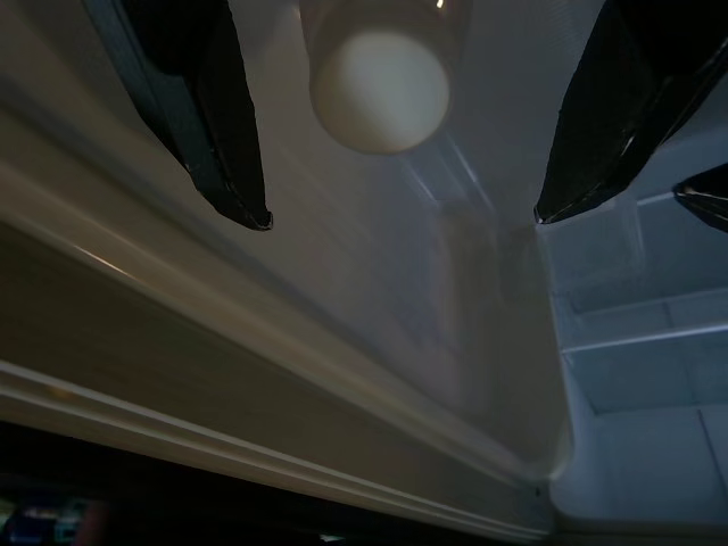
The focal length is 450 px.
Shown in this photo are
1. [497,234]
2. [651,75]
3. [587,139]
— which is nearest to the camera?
[651,75]

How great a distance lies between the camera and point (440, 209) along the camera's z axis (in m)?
0.341

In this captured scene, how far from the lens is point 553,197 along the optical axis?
104mm

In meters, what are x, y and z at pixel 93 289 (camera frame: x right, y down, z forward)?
(-0.058, 0.002, 0.095)

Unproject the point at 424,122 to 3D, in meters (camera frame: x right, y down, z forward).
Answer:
(0.014, -0.038, 0.106)

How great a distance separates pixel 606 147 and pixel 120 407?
11.0cm

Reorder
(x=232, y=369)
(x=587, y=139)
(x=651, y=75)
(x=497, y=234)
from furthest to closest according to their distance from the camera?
(x=497, y=234), (x=232, y=369), (x=587, y=139), (x=651, y=75)

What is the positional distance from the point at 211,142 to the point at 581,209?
7.8 cm

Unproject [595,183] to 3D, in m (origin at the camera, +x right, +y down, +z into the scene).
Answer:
(0.046, -0.020, 0.088)

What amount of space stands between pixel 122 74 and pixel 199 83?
0.011m

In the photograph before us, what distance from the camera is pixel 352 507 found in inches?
6.23

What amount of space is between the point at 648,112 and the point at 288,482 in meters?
0.126

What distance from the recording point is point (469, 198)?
335mm

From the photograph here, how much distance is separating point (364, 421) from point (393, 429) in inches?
0.63

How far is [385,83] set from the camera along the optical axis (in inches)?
3.85

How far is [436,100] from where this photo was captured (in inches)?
4.05

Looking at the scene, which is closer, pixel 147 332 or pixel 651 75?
pixel 651 75

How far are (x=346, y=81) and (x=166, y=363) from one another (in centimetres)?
7.6

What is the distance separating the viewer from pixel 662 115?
7.0 cm

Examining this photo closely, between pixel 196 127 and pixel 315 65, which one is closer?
pixel 196 127

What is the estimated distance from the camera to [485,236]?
0.358 meters

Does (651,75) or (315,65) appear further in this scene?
(315,65)

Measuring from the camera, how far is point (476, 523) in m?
0.213
